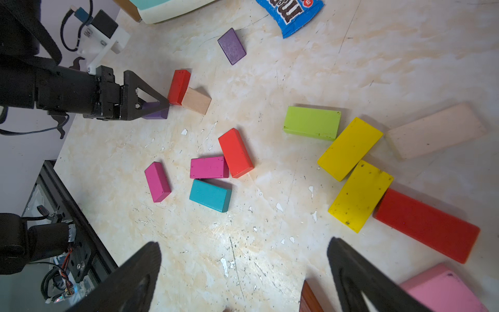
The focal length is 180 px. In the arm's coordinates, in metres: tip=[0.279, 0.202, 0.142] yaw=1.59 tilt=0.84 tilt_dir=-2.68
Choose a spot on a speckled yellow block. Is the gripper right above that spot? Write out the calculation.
Speckled yellow block: pixel (360, 196)
Where the gripper would land: (290, 224)
Gap right in the image: about 0.073 m
Gap up in the image: about 0.029 m
Image right, in the arm's axes = (cos(yaw), sin(yaw)) = (cos(1.59), sin(1.59)) = (-0.019, 1.000)
Image up, in the arm's axes = (-sin(yaw), cos(yaw)) = (-1.000, -0.019)
Move = gap right * image right + gap up * image up = 0.073 * (-0.019, 1.000) + 0.029 * (-1.000, -0.019) = (-0.030, 0.072) m
New position = tip + move = (0.279, 0.202) + (-0.030, 0.072) = (0.249, 0.274) m
Length of the move = sqrt((-0.030)^2 + 0.072^2) = 0.078 m
Lined up (within 0.02 m)? 0.078 >= 0.02, so no
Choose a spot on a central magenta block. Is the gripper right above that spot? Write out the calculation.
Central magenta block: pixel (208, 167)
Where the gripper would land: (290, 224)
Gap right in the image: about -0.112 m
Gap up in the image: about 0.069 m
Image right, in the arm's axes = (cos(yaw), sin(yaw)) = (cos(1.59), sin(1.59)) = (-0.019, 1.000)
Image up, in the arm's axes = (-sin(yaw), cos(yaw)) = (-1.000, -0.019)
Move = gap right * image right + gap up * image up = -0.112 * (-0.019, 1.000) + 0.069 * (-1.000, -0.019) = (-0.067, -0.113) m
New position = tip + move = (0.279, 0.202) + (-0.067, -0.113) = (0.212, 0.089) m
Length of the move = sqrt((-0.067)^2 + (-0.113)^2) = 0.131 m
Lined up (within 0.02 m)? 0.131 >= 0.02, so no
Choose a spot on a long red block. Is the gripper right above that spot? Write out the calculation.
Long red block: pixel (426, 224)
Where the gripper would land: (290, 224)
Gap right in the image: about 0.117 m
Gap up in the image: about 0.007 m
Image right, in the arm's axes = (cos(yaw), sin(yaw)) = (cos(1.59), sin(1.59)) = (-0.019, 1.000)
Image up, in the arm's axes = (-sin(yaw), cos(yaw)) = (-1.000, -0.019)
Move = gap right * image right + gap up * image up = 0.117 * (-0.019, 1.000) + 0.007 * (-1.000, -0.019) = (-0.009, 0.117) m
New position = tip + move = (0.279, 0.202) + (-0.009, 0.117) = (0.270, 0.319) m
Length of the move = sqrt((-0.009)^2 + 0.117^2) = 0.117 m
Lined up (within 0.02 m)? 0.117 >= 0.02, so no
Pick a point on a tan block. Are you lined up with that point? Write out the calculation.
Tan block: pixel (196, 100)
Where the gripper would land: (290, 224)
Gap right in the image: about -0.137 m
Gap up in the image: about 0.174 m
Image right, in the arm's axes = (cos(yaw), sin(yaw)) = (cos(1.59), sin(1.59)) = (-0.019, 1.000)
Image up, in the arm's axes = (-sin(yaw), cos(yaw)) = (-1.000, -0.019)
Move = gap right * image right + gap up * image up = -0.137 * (-0.019, 1.000) + 0.174 * (-1.000, -0.019) = (-0.171, -0.140) m
New position = tip + move = (0.279, 0.202) + (-0.171, -0.140) = (0.108, 0.062) m
Length of the move = sqrt((-0.171)^2 + (-0.140)^2) = 0.221 m
Lined up (within 0.02 m)? 0.221 >= 0.02, so no
